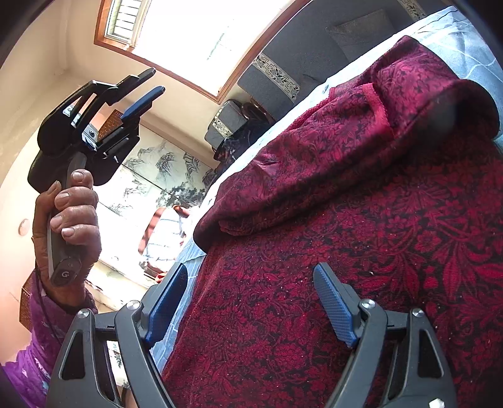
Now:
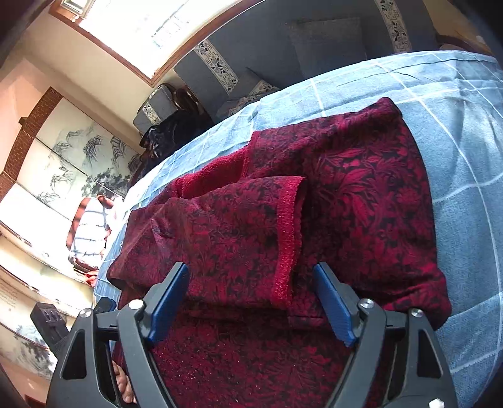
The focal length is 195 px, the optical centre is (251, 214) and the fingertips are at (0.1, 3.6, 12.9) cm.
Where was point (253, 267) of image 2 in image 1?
[358, 128]
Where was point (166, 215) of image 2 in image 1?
[268, 151]
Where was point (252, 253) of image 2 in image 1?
[355, 122]
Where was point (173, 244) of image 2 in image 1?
[278, 164]
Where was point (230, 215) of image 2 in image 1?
[331, 113]
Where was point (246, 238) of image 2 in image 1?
[347, 118]
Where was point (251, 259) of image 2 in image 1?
[355, 125]
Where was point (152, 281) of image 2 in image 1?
[256, 200]
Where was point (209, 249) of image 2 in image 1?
[318, 137]
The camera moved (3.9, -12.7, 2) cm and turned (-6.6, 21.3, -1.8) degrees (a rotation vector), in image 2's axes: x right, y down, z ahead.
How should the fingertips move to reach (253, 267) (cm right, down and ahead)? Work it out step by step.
In image 1: (358, 128)
Lens distortion: too large to triangulate
Depth ≈ 12.9 cm
Right of the camera = (x - centre x) · depth / focal length = (253 - 251) · 12.9 / 195 = 0.1 cm
Down from the camera = (y - centre y) · depth / focal length = (267 - 214) · 12.9 / 195 = 3.5 cm
From the fingertips = (right, down, depth) - fingertips = (0.1, 3.5, 12.9) - (0.1, 3.6, 12.9) = (0.0, -0.1, 0.0) cm
Between the fingers? yes
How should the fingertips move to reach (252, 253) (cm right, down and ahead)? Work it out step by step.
In image 1: (355, 122)
Lens distortion: too large to triangulate
Depth ≈ 13.5 cm
Right of the camera = (x - centre x) · depth / focal length = (252 - 251) · 13.5 / 195 = 0.1 cm
Down from the camera = (y - centre y) · depth / focal length = (253 - 214) · 13.5 / 195 = 2.7 cm
From the fingertips = (right, down, depth) - fingertips = (0.1, 2.7, 13.5) - (0.1, 3.6, 12.9) = (0.0, -0.9, 0.6) cm
Between the fingers? maybe
